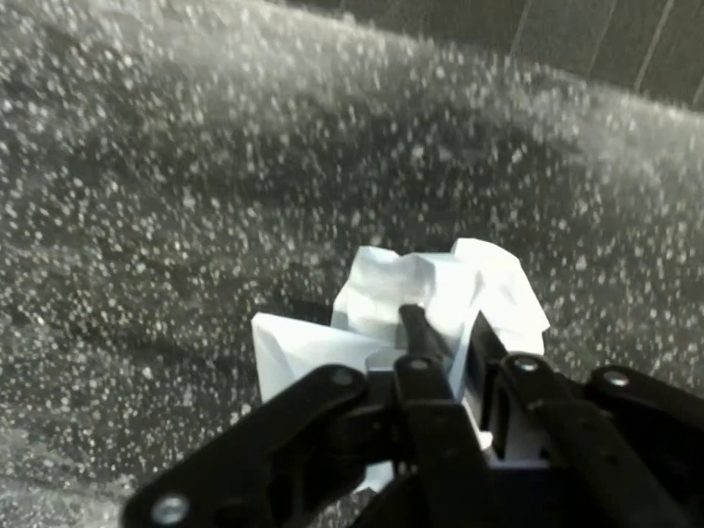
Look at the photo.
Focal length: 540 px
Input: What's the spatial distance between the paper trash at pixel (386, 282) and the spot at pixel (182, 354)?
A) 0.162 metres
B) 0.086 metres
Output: B) 0.086 metres
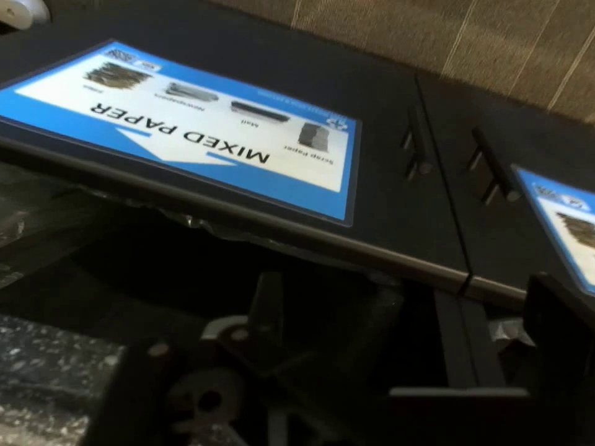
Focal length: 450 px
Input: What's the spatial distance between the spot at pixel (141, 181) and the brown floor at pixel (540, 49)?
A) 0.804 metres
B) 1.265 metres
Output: A) 0.804 metres
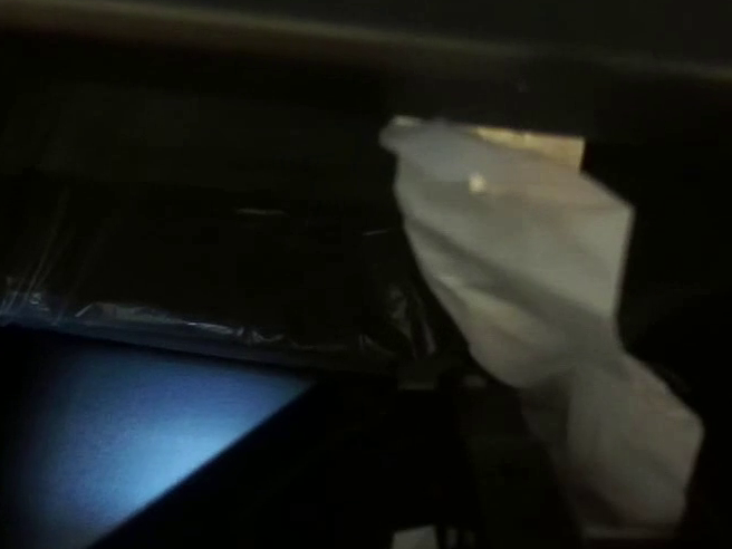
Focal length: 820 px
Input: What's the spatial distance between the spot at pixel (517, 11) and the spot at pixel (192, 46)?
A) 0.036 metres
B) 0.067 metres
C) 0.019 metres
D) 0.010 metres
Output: A) 0.036 metres
